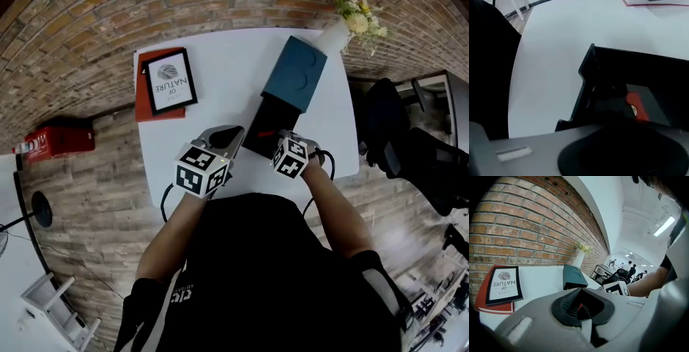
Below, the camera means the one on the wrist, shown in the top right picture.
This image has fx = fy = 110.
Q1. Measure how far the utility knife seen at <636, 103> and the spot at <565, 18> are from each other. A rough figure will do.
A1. Roughly 269 mm in a straight line.

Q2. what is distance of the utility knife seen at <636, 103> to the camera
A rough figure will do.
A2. 118 mm or so.

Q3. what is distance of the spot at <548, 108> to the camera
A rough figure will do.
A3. Approximately 174 mm.

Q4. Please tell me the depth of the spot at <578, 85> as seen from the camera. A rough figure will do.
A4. Looks like 171 mm.

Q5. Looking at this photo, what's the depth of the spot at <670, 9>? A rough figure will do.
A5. It's about 175 mm away.

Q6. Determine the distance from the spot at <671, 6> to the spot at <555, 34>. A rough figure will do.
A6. About 349 mm, straight-line.

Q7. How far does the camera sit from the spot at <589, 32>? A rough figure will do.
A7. It's roughly 212 mm from the lens.

